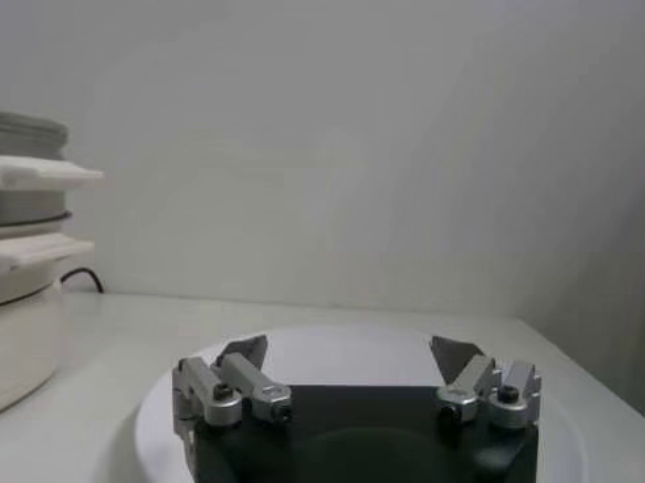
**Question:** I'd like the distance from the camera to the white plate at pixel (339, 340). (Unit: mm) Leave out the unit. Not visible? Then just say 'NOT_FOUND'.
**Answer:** 463

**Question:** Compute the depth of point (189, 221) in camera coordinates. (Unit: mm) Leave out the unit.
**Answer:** 659

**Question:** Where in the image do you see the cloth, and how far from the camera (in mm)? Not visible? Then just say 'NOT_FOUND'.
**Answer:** NOT_FOUND

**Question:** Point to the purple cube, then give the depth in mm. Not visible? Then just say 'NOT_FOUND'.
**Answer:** NOT_FOUND

